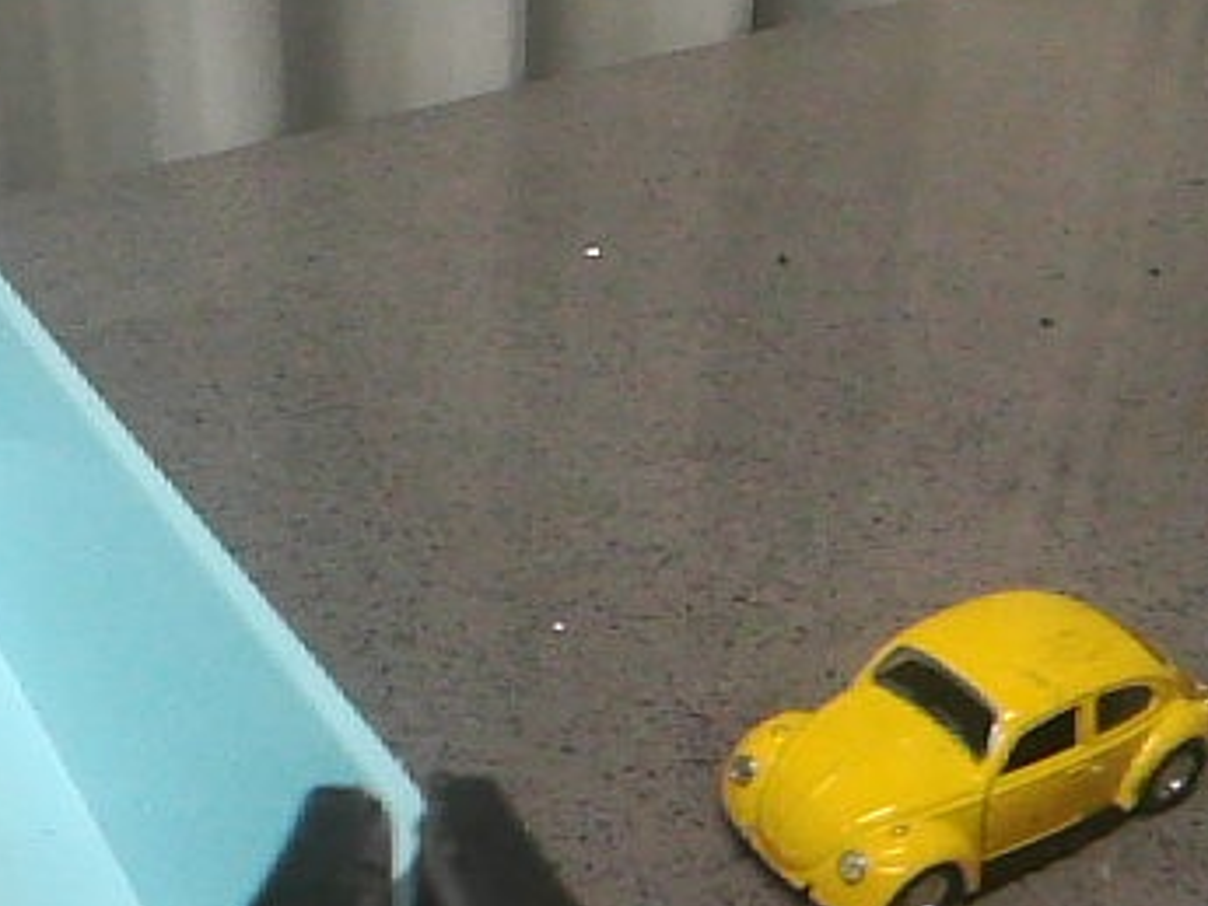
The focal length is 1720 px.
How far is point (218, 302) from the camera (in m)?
0.565
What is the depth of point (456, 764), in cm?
37.4
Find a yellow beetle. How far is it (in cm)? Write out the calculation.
Location: (1017, 718)
Edge pixels: (761, 856), (1165, 654)
Apparent span = sqrt((1165 - 761)^2 + (856 - 654)^2) = 452 px
Real span: about 9.1 cm
Distance = focal length * real span / apparent span = 1720 * 9.1 / 452 = 34.6 cm
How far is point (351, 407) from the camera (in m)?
0.507
